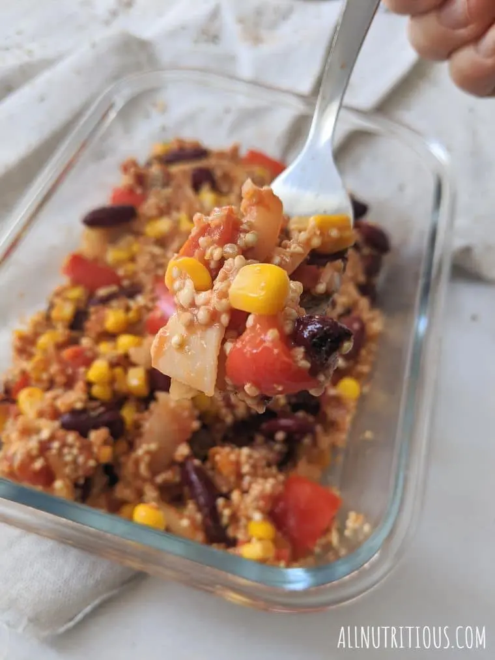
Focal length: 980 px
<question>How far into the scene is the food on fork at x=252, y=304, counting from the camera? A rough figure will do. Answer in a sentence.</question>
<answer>The depth is 161 mm.</answer>
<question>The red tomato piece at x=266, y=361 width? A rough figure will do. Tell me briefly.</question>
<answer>Maybe 15 mm.</answer>
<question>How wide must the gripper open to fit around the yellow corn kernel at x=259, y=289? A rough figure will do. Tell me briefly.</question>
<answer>Just about 8 mm.</answer>
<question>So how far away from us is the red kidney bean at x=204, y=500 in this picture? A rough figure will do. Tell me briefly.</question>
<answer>Close to 208 mm.</answer>
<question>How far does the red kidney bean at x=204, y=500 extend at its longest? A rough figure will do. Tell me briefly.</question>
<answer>Looks like 20 mm.</answer>
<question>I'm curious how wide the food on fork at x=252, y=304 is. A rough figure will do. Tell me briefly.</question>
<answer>Around 36 mm across.</answer>
